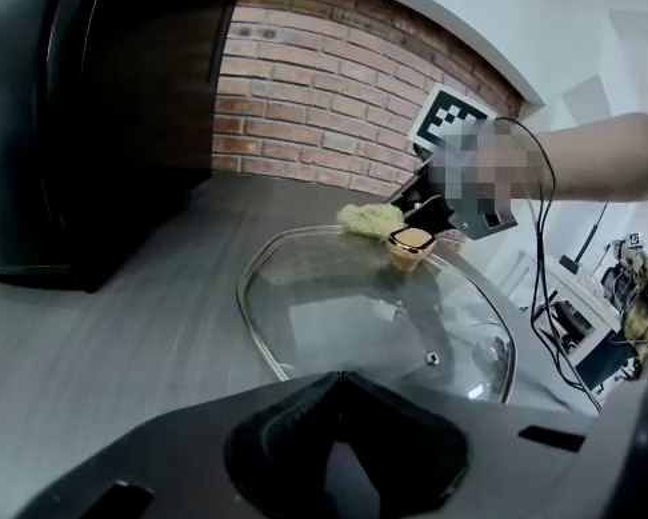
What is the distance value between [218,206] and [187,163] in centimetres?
9.5

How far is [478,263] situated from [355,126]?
874mm

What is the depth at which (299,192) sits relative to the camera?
20.58 inches

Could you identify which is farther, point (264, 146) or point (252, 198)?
point (264, 146)

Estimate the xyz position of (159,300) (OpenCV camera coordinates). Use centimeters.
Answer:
(-14.4, 3.4, 14.7)

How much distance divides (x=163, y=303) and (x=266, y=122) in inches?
24.11

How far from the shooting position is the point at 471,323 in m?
0.19

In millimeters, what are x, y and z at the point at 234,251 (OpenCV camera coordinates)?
(-108, -10, 234)

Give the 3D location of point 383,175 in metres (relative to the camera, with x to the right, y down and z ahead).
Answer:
(0.216, -0.315, 0.703)

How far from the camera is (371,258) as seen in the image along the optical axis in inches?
11.01

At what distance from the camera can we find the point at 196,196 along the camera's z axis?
1.233 feet

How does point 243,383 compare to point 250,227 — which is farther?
point 250,227

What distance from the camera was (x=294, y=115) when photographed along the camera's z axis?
1.817 ft

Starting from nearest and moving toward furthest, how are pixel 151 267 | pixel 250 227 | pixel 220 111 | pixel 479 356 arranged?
pixel 479 356
pixel 151 267
pixel 250 227
pixel 220 111

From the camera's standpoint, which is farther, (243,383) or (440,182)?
(440,182)

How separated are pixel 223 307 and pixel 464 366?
0.718 feet

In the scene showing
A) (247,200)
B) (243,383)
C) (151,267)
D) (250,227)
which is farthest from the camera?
(247,200)

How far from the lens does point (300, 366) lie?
12.8cm

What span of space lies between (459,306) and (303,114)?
0.66 m

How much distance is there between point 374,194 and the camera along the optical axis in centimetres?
73.6

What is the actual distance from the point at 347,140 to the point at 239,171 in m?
0.37

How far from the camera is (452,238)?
919 mm

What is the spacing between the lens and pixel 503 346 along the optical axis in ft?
0.54
